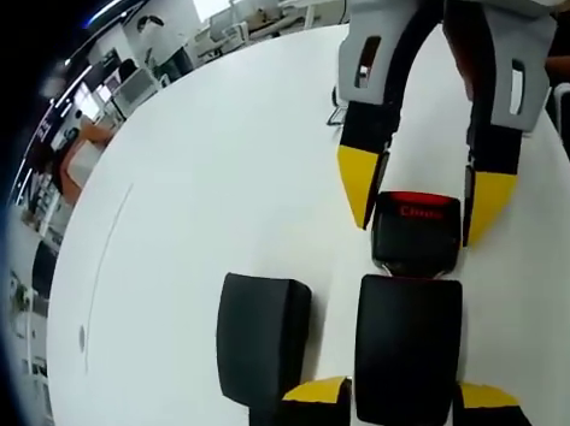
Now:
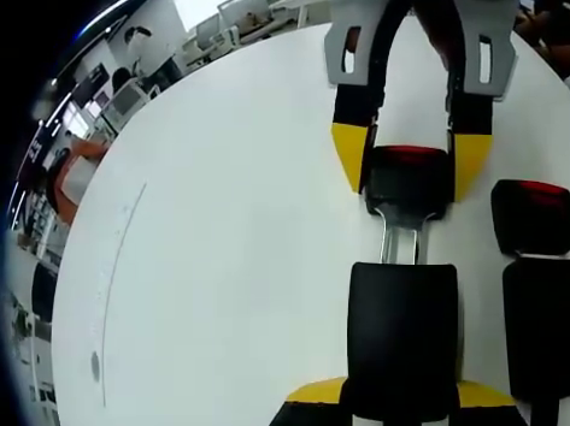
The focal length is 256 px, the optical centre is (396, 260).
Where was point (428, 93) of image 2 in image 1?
hidden
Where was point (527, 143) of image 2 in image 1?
[445, 152]
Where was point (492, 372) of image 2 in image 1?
hidden
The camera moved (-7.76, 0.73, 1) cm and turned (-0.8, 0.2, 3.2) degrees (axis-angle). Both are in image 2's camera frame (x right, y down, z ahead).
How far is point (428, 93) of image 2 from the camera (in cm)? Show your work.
Match in image 1: hidden, so can't triangulate
Estimated depth ≈ 20.4 cm
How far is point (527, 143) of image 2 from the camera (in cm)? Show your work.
Match in image 1: (445, 152)
Lens distortion: too large to triangulate
Estimated depth ≈ 18.0 cm
